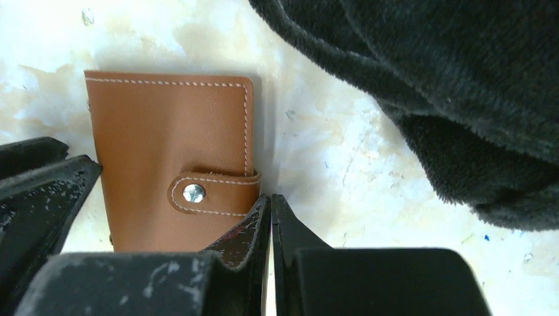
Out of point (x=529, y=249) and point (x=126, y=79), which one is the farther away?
Point (x=529, y=249).
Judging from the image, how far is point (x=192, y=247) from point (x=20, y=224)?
71 millimeters.
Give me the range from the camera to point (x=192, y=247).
147 millimeters.
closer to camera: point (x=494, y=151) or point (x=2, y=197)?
Point (x=494, y=151).
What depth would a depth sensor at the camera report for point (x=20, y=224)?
112 millimeters.
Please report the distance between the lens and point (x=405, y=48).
75 millimeters.
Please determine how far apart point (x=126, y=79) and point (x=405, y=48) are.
113 millimeters.
